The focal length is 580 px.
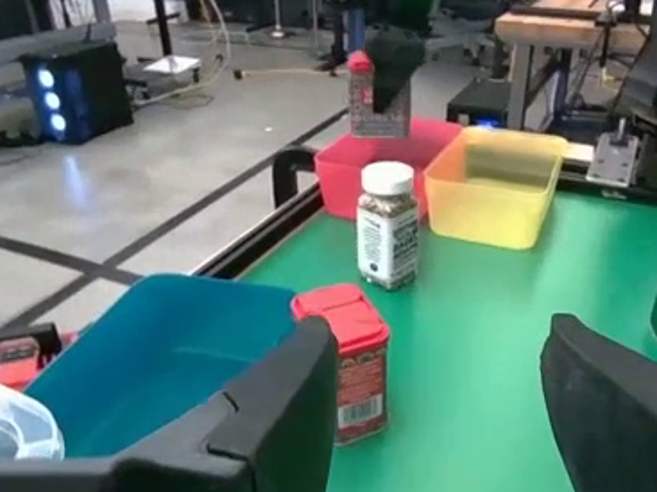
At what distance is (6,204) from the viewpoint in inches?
107.58

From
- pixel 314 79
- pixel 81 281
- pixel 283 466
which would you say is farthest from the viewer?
pixel 314 79

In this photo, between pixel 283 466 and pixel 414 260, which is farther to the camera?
pixel 414 260

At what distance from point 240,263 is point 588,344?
507 millimetres

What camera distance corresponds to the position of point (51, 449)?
20.3 centimetres

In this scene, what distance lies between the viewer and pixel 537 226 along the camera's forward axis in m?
0.56

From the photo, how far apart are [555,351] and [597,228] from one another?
58.1 cm

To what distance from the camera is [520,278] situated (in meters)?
0.54

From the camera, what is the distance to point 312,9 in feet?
16.66

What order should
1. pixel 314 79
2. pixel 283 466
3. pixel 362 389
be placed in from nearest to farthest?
pixel 283 466
pixel 362 389
pixel 314 79

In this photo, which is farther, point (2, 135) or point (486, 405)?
point (2, 135)

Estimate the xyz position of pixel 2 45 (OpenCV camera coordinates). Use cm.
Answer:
(-172.6, -107.1, 324.9)

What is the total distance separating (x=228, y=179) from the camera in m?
2.88

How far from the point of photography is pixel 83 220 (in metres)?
2.56

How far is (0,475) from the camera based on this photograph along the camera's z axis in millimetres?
37

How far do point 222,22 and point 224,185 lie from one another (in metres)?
3.07

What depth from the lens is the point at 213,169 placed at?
299.8cm

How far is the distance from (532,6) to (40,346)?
187.1cm

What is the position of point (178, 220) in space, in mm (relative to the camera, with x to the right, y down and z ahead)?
(-625, -106, 2515)

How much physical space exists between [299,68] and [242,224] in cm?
259.3

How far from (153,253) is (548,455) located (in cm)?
209.8

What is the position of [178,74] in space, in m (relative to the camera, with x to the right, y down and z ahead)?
(-1.021, -1.182, 4.092)

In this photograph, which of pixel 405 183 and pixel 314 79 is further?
pixel 314 79
